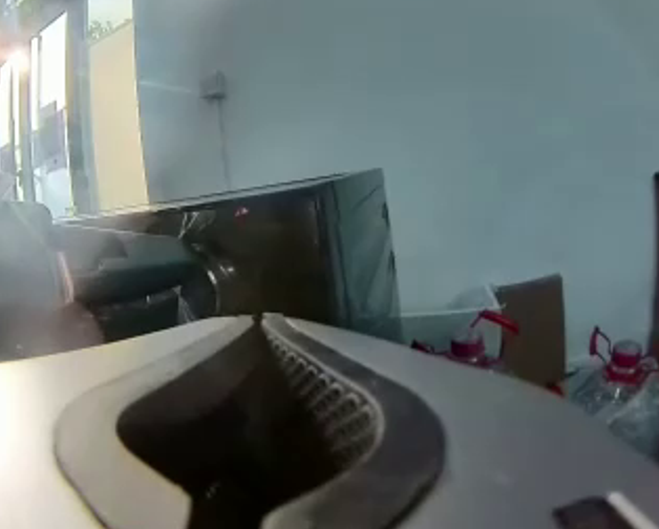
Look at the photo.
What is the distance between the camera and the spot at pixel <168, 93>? 98.1cm
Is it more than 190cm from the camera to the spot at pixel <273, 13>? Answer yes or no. no
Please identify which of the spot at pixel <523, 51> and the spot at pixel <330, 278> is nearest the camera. the spot at pixel <330, 278>
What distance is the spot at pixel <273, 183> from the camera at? 99.7cm
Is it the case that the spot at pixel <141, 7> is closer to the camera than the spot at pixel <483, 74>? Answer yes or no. no
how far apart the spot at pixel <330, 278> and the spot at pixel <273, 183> 84.0cm
